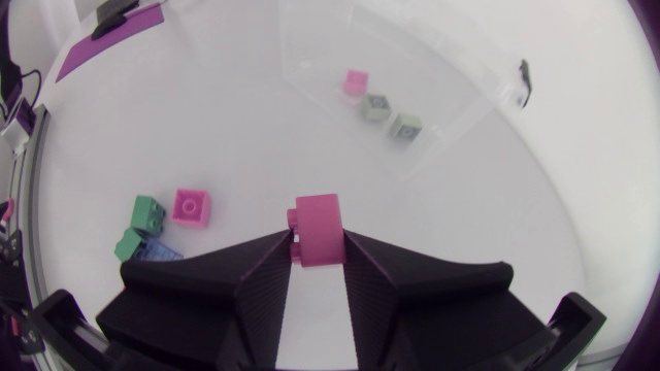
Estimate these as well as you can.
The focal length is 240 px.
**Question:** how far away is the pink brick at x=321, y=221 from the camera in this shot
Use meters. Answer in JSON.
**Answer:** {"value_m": 0.104}

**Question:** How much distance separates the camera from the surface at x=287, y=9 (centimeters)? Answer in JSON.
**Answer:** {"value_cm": 21.8}

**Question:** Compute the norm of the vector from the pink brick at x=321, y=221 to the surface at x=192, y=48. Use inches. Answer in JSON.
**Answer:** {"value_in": 16.3}

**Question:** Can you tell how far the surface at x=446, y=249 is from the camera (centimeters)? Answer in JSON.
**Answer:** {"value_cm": 23.2}

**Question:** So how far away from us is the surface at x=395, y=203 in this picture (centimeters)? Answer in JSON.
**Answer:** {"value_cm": 25.0}

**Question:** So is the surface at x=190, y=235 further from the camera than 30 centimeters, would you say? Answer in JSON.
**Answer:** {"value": false}

